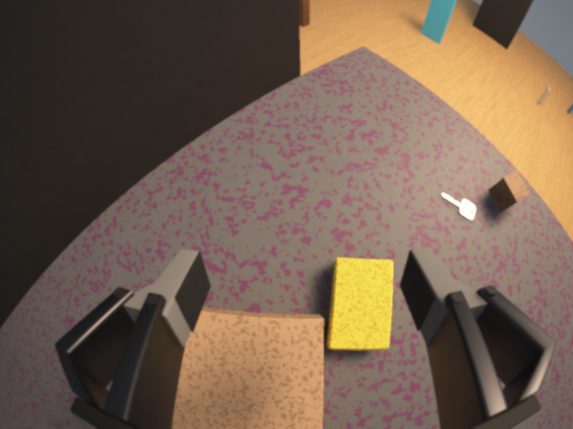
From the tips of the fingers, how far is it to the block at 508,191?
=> Distance is 31.0 centimeters.
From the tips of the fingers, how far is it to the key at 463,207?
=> Distance is 27.1 centimeters.
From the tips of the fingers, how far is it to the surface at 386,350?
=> Distance is 19.5 centimeters.
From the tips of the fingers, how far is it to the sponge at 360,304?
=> Distance is 14.5 centimeters.
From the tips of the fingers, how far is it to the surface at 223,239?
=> Distance is 19.2 centimeters.
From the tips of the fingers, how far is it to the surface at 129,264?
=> Distance is 27.3 centimeters.
